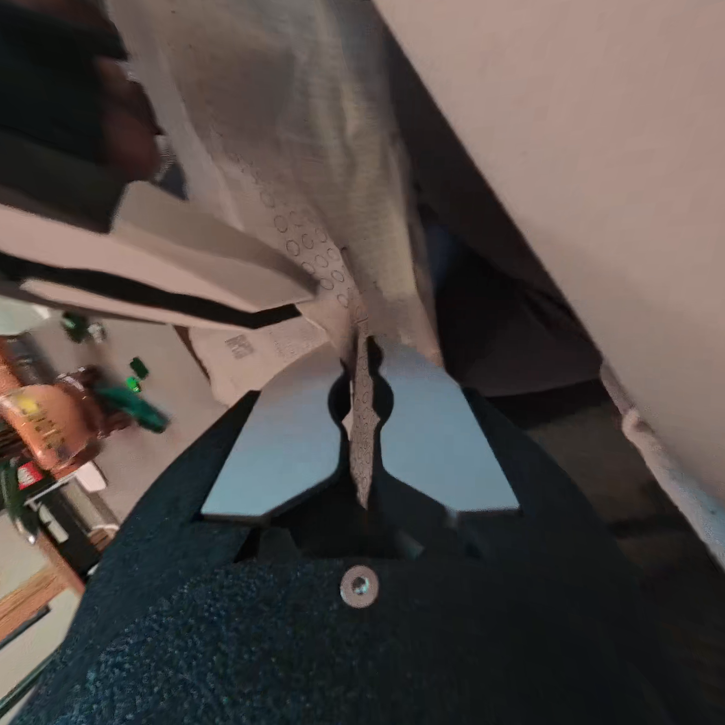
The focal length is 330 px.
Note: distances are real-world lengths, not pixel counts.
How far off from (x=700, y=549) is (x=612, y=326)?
17.4cm

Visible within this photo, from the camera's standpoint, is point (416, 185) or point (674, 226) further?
point (416, 185)

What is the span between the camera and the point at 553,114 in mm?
57

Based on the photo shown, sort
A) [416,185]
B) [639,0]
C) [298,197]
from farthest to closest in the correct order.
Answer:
[416,185], [298,197], [639,0]

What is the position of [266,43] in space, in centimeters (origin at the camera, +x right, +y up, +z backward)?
(-3.2, 10.6, -10.7)

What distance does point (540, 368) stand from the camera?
22.4cm

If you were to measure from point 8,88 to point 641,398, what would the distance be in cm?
15.4

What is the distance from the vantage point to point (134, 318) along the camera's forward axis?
12.4 cm

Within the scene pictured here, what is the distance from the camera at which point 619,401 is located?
0.113 metres

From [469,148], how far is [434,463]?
77 mm

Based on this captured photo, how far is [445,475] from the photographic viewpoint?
0.233ft

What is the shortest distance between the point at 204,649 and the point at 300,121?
14.8cm

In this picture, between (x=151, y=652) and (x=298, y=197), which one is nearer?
(x=151, y=652)

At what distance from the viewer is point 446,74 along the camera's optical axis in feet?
0.214

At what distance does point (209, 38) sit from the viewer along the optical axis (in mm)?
96

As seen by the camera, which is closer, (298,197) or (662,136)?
(662,136)

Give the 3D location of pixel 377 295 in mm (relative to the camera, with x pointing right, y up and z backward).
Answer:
(7, 31, -148)

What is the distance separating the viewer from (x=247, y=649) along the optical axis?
4.4cm

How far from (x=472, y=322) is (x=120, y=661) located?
0.235m

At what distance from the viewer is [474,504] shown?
2.58 inches

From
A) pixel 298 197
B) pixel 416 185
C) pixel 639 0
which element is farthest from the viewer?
pixel 416 185

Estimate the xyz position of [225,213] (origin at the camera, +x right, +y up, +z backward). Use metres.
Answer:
(-0.046, 0.050, -0.108)

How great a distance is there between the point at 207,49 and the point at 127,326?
0.219m
